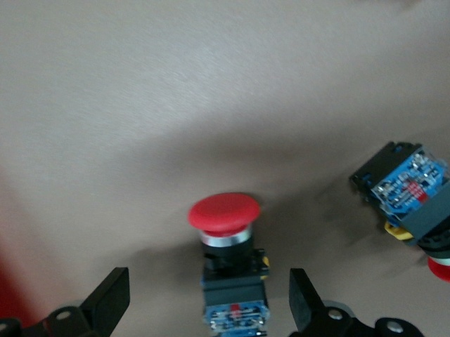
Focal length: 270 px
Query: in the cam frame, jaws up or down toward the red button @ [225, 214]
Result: Up.
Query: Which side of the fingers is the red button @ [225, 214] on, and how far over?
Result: 0.4 inches right.
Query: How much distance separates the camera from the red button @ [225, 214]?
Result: 5.8 inches.
